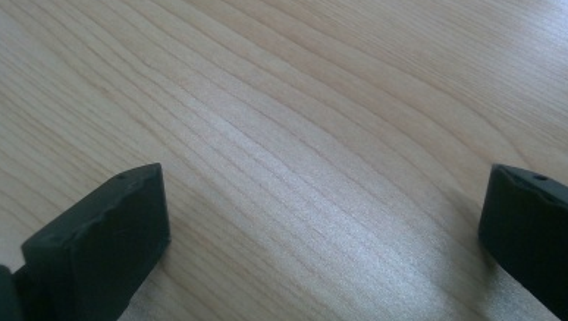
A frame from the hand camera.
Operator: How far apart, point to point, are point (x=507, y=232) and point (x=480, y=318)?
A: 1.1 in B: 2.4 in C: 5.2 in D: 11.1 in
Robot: A
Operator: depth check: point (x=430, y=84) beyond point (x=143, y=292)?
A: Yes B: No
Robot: A
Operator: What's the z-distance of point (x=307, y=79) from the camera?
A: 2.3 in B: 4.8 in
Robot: B
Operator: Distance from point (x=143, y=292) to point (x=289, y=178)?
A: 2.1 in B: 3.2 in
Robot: A
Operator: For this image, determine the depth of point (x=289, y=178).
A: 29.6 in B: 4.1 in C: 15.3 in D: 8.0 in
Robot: B
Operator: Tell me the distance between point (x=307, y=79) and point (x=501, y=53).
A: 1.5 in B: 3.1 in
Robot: B
